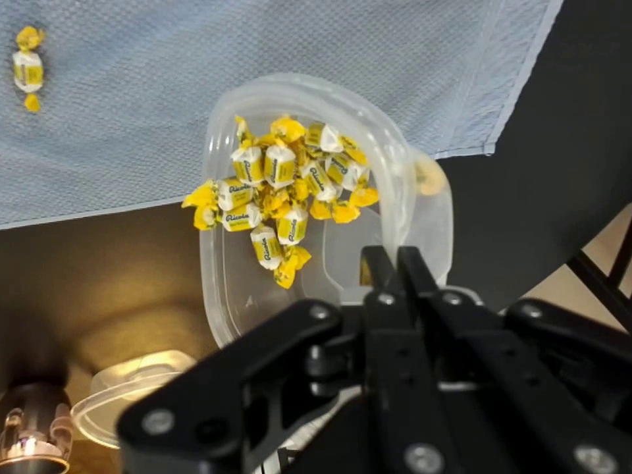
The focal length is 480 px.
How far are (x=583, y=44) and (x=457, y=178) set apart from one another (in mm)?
155

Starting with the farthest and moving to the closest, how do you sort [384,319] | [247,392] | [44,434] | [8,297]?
[44,434], [8,297], [384,319], [247,392]

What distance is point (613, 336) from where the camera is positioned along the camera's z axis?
11.2 centimetres

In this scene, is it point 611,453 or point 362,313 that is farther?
point 362,313

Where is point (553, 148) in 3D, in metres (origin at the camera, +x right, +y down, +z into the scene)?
(0.240, -0.090, 0.494)

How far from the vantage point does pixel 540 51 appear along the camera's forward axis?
401 millimetres

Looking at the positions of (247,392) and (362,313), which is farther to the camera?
(362,313)

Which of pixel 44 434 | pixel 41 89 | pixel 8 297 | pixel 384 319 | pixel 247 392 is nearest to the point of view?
pixel 247 392

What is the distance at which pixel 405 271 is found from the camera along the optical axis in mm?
152

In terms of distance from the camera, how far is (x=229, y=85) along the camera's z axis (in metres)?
0.357

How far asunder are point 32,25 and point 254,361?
295mm

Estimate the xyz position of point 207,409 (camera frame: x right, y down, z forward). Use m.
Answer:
(-0.020, 0.032, 0.088)

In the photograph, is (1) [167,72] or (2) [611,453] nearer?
(2) [611,453]

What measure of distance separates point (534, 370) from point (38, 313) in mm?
512

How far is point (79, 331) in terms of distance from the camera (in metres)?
0.526

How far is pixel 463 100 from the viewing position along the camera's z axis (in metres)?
0.415

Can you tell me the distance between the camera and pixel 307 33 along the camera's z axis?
0.337 m

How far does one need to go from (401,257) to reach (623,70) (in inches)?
15.89

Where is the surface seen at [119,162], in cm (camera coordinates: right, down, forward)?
(-15.6, -5.9, 38.0)

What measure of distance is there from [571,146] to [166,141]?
0.397m

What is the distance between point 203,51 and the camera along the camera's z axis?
33.3 cm

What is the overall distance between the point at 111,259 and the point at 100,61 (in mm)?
203

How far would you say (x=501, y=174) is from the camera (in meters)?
0.507
